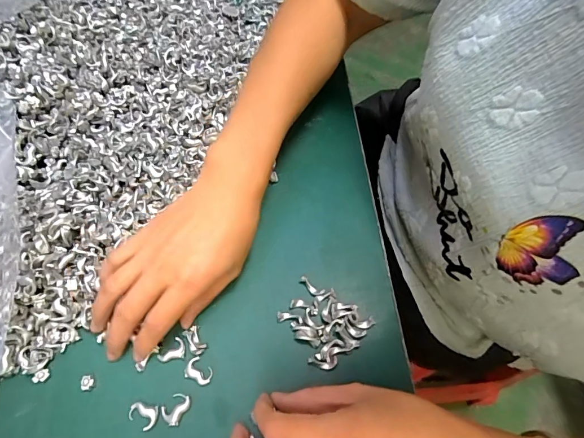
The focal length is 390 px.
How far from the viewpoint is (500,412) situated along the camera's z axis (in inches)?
39.46

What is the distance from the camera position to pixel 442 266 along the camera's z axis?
320mm

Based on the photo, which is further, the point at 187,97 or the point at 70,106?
the point at 187,97

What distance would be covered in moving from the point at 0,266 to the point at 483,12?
13.94 inches

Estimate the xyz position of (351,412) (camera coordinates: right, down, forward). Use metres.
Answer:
(0.032, 0.106, 0.214)

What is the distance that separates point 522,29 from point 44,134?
1.151ft

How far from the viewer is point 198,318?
0.923 feet

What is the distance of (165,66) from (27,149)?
15.0cm

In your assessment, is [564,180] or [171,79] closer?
[564,180]

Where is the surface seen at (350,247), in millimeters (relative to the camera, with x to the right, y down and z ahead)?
(46, 23, 319)

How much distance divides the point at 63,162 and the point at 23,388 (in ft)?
0.60

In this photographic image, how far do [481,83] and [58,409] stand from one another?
0.34 meters

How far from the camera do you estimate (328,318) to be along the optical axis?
287mm

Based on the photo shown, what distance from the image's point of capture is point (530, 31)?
0.677 feet

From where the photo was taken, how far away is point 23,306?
26.7 cm

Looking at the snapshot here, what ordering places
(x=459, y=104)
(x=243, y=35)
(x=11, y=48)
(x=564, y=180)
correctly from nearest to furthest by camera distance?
(x=564, y=180) → (x=459, y=104) → (x=11, y=48) → (x=243, y=35)

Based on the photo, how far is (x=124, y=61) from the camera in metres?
0.36

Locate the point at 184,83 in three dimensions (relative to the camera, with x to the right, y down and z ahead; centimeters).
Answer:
(-10.6, -13.3, 37.0)

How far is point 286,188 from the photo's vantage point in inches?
13.43

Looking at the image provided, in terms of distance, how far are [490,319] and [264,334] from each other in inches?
6.97

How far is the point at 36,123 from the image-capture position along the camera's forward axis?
0.32 meters

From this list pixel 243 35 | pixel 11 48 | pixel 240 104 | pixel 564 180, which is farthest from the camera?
pixel 243 35

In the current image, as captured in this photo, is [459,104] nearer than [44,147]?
Yes
